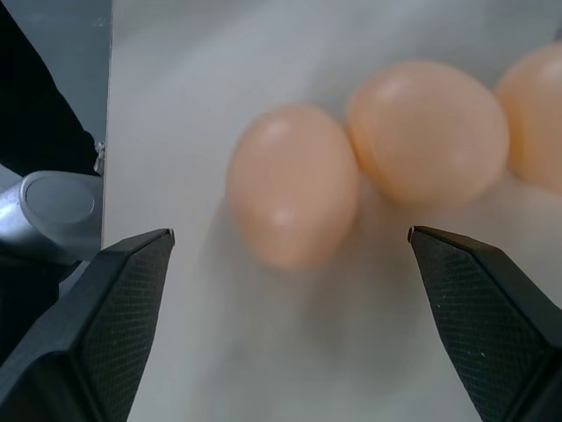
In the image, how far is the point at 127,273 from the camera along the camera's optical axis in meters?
0.07

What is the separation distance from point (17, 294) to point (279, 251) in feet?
0.78

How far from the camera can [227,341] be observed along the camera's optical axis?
4.25 inches

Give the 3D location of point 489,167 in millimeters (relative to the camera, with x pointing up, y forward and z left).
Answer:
(12, 94, -58)

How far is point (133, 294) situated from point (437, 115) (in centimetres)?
8.8

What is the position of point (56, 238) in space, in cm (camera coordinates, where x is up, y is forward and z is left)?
(-2.2, 27.1, 17.4)

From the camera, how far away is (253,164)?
9.8 centimetres

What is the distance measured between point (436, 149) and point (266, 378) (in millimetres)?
81

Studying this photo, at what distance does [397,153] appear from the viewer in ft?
0.32

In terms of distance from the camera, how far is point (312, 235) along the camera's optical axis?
94 mm

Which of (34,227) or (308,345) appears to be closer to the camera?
(308,345)

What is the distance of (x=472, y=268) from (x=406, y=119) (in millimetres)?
45

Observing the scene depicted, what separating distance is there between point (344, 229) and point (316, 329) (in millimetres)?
31

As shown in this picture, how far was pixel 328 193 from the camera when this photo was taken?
0.307 ft

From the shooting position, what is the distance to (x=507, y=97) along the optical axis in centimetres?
9.6

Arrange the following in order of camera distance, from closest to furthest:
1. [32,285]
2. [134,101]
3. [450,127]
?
[450,127], [134,101], [32,285]

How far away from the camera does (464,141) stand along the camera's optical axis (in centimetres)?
9.2

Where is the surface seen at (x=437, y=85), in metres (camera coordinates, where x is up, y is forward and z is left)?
(0.035, 0.096, -0.045)

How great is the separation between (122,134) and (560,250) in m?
0.18

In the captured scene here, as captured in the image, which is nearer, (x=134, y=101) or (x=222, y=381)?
(x=222, y=381)

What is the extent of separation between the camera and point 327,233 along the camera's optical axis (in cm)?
9.6

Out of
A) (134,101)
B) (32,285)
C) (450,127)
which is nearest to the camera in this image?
(450,127)

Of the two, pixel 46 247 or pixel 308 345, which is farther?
pixel 46 247
